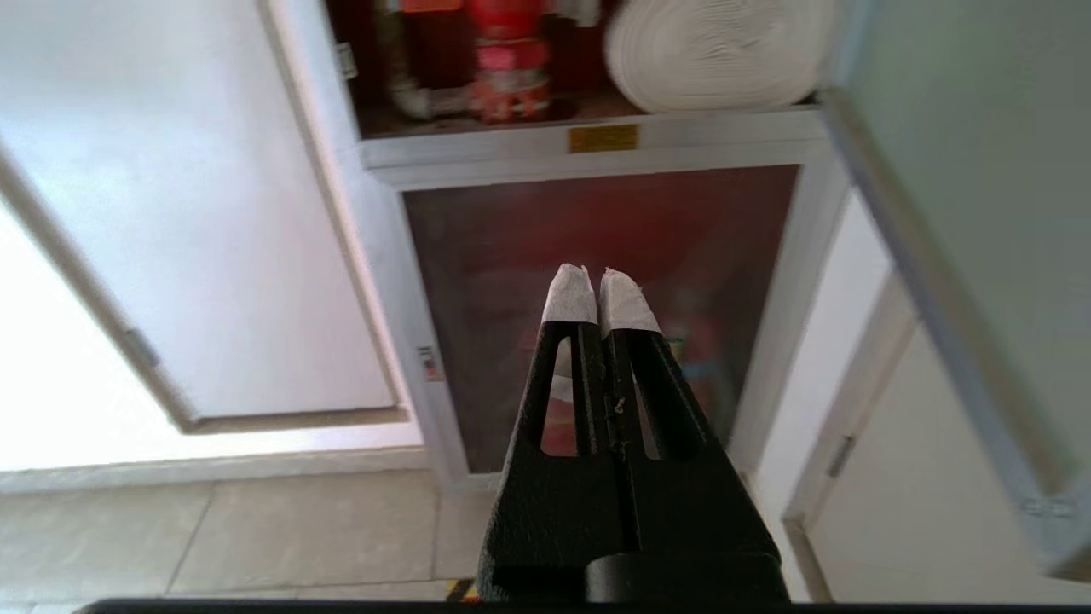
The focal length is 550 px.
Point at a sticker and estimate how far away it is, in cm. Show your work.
Location: (615, 137)
Opposite edges: (568, 140), (638, 136)
Size in the image = √((638 - 568)² + (140 - 136)²) = 70 px
Real size ≈ 9.0 cm
Distance = focal length × real size / size in the image = 550 × 9.0 / 70 = 70.7 cm
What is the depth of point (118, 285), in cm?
109.4
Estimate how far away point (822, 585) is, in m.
0.97
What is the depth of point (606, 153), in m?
0.72
